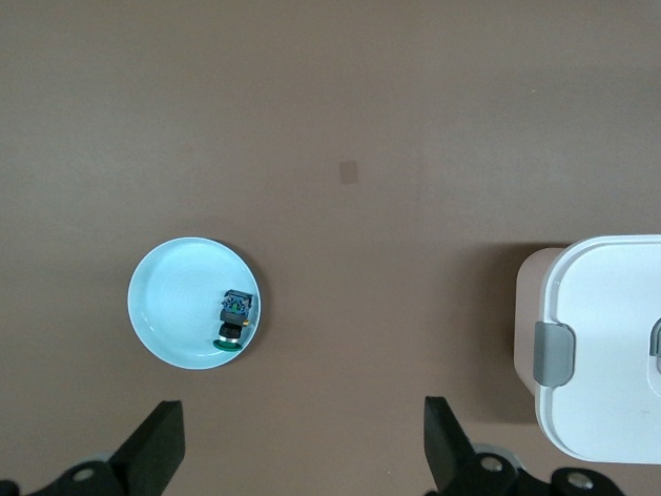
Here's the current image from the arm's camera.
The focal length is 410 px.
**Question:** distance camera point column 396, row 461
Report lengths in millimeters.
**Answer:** 581 mm

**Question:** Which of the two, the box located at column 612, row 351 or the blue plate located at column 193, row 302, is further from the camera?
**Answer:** The blue plate

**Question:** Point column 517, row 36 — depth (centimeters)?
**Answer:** 52 cm

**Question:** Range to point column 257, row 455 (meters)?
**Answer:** 0.59 m

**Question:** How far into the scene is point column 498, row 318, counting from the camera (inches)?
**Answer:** 22 in

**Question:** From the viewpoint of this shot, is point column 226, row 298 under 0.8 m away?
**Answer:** Yes

